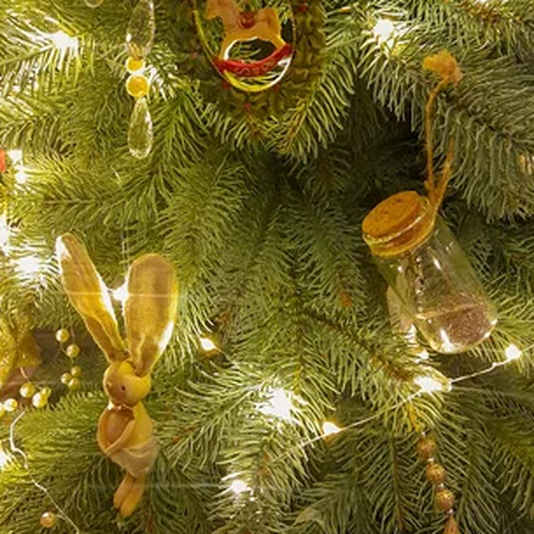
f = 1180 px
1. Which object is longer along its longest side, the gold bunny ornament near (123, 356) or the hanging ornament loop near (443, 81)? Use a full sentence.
Physically, out of the hanging ornament loop near (443, 81) and the gold bunny ornament near (123, 356), the larger is the gold bunny ornament.
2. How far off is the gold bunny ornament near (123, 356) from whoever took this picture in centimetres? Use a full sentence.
In camera coordinates, the gold bunny ornament near (123, 356) has a depth of 57.8 centimetres.
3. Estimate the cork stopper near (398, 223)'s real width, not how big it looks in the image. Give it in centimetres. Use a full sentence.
The span of the cork stopper near (398, 223) from edge to edge is 3.5 centimetres.
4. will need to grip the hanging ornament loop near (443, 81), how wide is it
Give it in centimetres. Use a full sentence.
To fit around the hanging ornament loop near (443, 81), the fingers should spread 1.7 centimetres.
